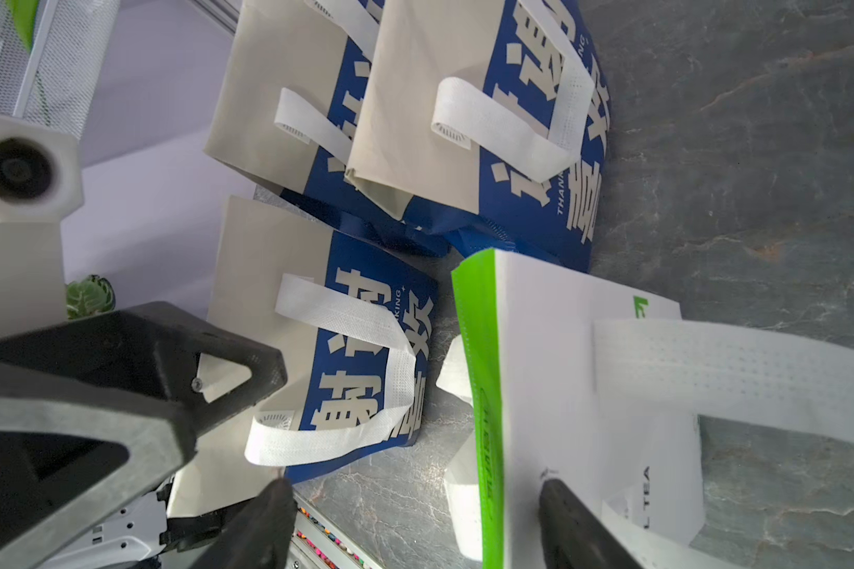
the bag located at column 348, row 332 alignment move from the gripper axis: Left 4.7cm, then down 4.1cm.
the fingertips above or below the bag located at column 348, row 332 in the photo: Below.
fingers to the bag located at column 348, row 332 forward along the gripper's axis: 15.1cm.
